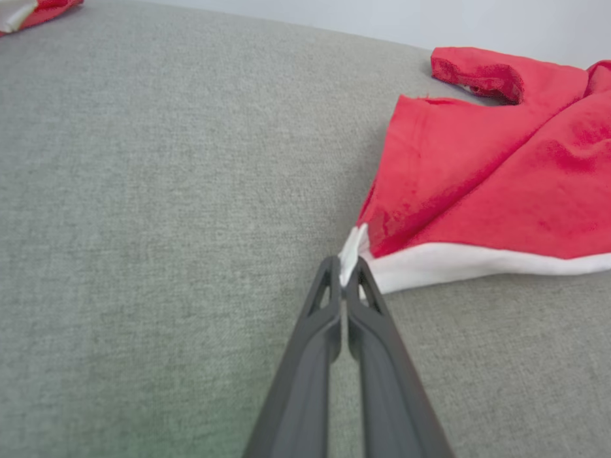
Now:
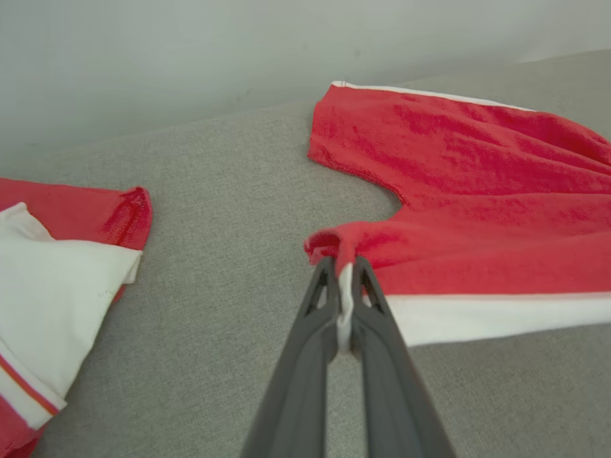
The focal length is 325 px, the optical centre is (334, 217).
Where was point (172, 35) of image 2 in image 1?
out of view
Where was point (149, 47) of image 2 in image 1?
out of view
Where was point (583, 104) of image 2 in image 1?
hidden
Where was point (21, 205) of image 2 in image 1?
out of view
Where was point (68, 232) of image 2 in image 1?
out of view
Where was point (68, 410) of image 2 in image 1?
out of view
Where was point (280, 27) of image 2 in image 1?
out of view
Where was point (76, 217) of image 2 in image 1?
out of view
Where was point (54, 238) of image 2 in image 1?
out of view
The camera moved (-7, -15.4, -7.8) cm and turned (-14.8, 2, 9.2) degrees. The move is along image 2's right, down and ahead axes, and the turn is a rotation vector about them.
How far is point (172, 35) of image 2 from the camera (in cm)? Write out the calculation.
In image 1: out of view, so can't triangulate
Depth ≈ 36.2 cm
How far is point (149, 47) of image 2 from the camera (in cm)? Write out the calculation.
In image 1: out of view, so can't triangulate
Depth ≈ 36.2 cm
